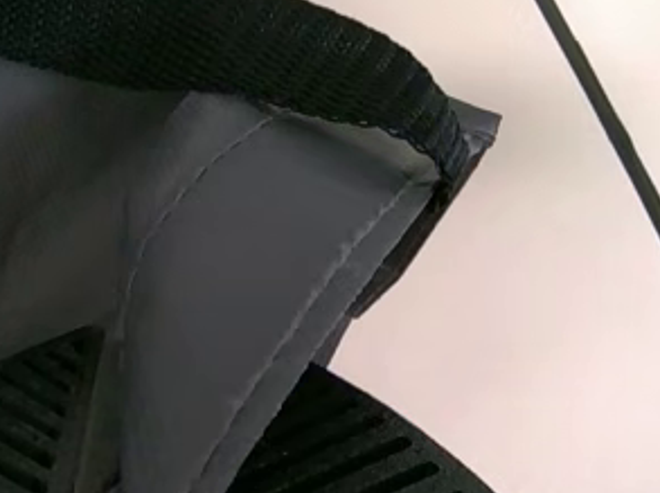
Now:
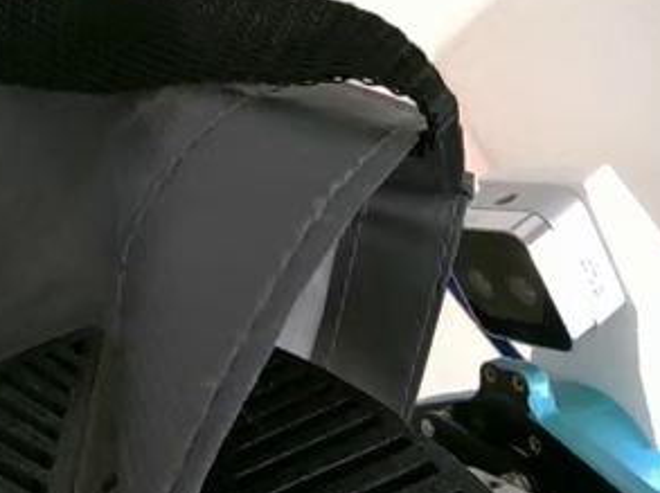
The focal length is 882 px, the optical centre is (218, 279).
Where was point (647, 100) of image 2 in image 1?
out of view
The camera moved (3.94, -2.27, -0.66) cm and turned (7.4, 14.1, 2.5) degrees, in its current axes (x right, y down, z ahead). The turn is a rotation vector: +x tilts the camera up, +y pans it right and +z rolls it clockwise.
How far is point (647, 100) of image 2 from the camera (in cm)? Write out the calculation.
In image 1: out of view, so can't triangulate
Estimated depth ≈ 74.2 cm
